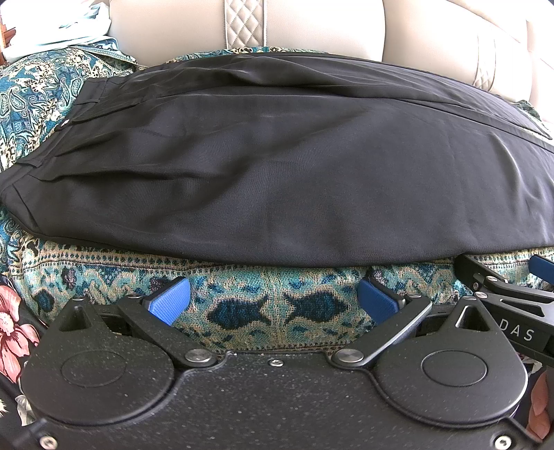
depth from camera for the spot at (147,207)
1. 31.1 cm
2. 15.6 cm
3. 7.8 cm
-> 2
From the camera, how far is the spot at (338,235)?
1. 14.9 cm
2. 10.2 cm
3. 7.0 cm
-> 1
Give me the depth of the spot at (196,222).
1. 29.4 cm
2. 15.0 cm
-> 2
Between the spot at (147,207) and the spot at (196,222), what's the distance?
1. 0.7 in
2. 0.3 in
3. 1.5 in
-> 3
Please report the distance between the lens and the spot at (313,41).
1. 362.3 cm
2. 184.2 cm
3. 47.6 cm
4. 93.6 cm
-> 3
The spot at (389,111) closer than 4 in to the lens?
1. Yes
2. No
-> 2
